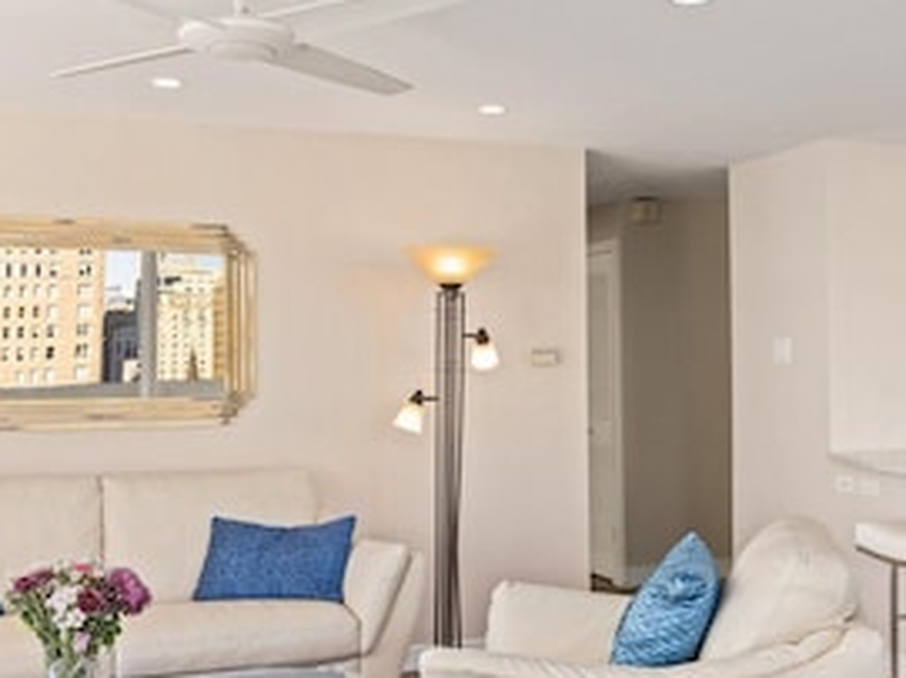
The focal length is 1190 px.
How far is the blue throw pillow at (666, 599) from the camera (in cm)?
299.0
